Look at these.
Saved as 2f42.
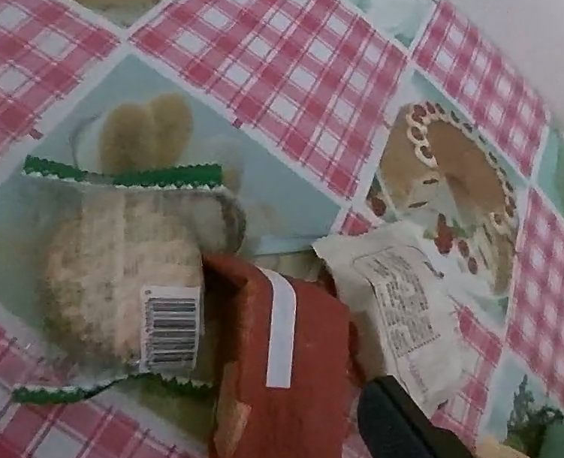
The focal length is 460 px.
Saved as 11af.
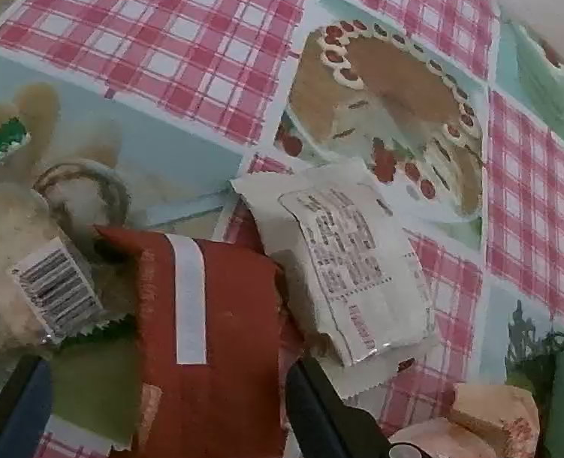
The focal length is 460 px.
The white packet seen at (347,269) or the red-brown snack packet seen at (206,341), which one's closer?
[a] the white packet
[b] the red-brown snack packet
b
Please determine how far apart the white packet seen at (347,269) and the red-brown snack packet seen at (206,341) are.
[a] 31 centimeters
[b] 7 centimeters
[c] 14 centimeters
b
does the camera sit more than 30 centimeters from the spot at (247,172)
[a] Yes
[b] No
b
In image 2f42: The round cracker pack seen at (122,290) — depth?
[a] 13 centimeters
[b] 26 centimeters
a
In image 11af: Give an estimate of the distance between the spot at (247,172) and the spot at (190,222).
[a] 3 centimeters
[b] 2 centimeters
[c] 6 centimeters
a
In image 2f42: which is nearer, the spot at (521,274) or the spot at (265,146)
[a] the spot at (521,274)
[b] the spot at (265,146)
b
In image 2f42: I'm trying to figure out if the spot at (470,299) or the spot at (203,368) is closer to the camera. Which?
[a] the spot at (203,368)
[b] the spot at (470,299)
a
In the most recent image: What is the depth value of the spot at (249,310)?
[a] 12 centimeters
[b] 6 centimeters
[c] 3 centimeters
a
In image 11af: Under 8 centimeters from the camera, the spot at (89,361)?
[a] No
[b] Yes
a
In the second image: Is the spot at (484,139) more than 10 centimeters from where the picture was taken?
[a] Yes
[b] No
a
